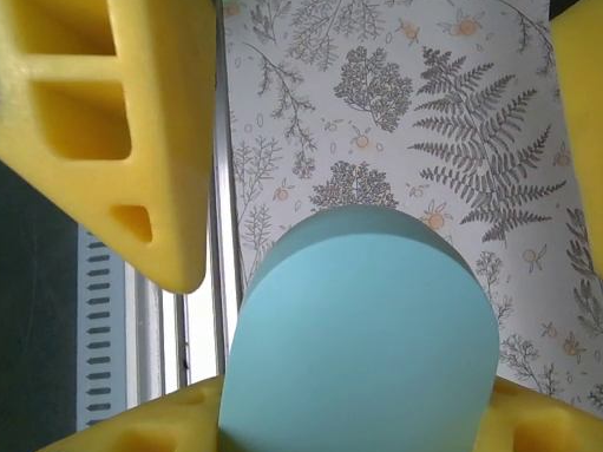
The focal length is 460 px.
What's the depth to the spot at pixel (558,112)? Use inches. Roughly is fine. Close to 13 in.
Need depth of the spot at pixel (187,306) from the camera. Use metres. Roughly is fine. About 0.35 m.
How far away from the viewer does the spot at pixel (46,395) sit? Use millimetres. About 358 mm.
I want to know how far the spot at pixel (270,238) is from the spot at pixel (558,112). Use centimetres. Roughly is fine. The distance is about 23 cm.
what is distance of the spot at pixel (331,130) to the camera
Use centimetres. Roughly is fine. I'd estimate 35 cm.
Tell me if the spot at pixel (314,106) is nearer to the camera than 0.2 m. no
